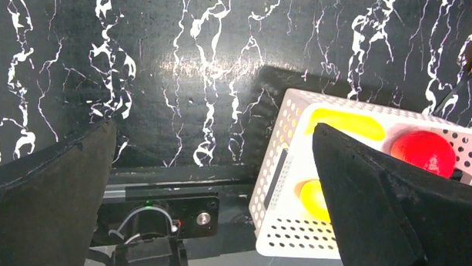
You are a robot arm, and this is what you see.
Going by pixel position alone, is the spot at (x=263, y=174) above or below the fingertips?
below

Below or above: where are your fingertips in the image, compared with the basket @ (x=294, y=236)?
above

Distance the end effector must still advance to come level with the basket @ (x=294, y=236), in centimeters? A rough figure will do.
5 cm

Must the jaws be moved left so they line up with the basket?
no

